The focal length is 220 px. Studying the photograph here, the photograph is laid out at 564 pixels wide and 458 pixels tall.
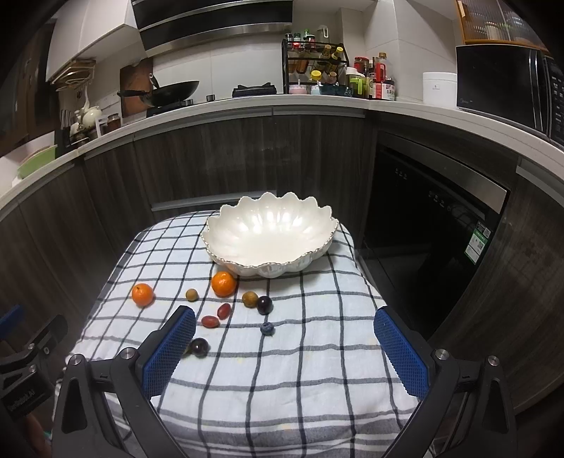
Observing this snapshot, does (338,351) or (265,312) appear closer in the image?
(338,351)

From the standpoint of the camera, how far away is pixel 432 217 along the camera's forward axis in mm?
482

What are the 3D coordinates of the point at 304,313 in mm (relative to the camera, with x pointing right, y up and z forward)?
(32, -111, 337)

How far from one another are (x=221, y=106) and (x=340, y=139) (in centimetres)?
46.4

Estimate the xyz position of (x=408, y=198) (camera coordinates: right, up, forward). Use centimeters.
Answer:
(38.5, 14.2, 59.2)

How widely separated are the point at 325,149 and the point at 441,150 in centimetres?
47.1

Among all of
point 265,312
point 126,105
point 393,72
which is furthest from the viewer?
point 126,105

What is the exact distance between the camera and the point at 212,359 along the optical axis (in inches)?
10.64

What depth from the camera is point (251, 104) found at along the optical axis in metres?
0.643

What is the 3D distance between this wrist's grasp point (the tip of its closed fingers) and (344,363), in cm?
19.6

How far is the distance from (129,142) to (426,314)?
49.52 inches

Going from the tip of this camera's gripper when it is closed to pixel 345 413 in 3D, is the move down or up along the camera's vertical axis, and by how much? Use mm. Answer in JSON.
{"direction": "down", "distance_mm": 170}

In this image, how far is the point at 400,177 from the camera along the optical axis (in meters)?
0.611

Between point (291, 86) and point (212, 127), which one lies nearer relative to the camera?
point (212, 127)

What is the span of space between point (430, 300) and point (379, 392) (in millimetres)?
425

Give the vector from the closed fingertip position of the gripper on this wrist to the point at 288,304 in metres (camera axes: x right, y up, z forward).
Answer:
(0.005, -0.066, 0.225)

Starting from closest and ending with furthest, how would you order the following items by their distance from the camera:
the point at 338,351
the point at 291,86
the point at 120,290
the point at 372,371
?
the point at 372,371, the point at 338,351, the point at 120,290, the point at 291,86

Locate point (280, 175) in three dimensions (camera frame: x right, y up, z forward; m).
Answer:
(-0.017, 0.271, 0.838)

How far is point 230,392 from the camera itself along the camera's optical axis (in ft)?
0.750

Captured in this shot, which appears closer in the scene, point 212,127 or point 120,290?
point 120,290

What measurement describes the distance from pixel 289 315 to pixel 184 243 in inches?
13.08

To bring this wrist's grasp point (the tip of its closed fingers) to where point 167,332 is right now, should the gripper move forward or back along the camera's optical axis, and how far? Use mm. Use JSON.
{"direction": "back", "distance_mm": 50}

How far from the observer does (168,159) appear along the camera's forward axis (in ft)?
2.455

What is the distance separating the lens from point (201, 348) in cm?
27.0

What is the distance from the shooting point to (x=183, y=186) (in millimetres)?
829

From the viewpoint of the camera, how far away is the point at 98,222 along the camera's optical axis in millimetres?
846

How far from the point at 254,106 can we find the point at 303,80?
1.997 ft
